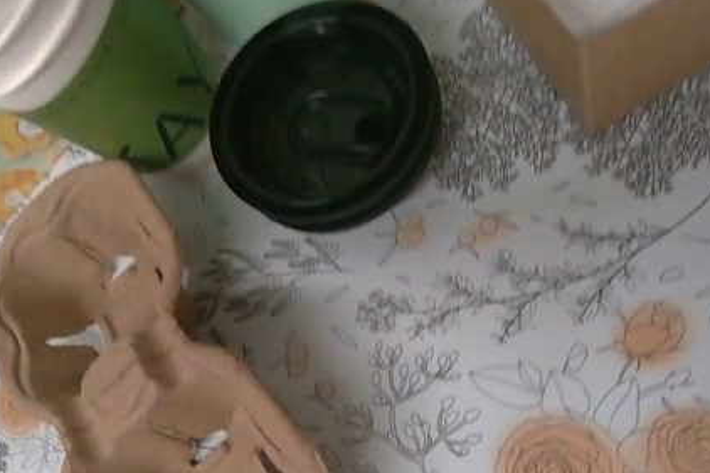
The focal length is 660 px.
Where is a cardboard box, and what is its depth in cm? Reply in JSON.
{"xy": [631, 53], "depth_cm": 20.5}
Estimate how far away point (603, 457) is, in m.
0.215
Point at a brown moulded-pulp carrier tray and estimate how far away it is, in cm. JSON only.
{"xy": [164, 465], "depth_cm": 28.4}
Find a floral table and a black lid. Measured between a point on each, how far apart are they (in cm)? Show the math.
Floral table: at (530, 347), depth ~ 23.2 cm
Black lid: at (325, 111), depth ~ 26.8 cm
Difference in the image plane ~ 11.8 cm
Depth difference = 26.8 - 23.2 = 3.6 cm
Total distance = sqrt(difference in the image plane**2 + depth difference**2) = sqrt(11.8**2 + 3.6**2) = 12.3 cm
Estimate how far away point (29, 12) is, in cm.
20.7
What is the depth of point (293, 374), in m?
0.275
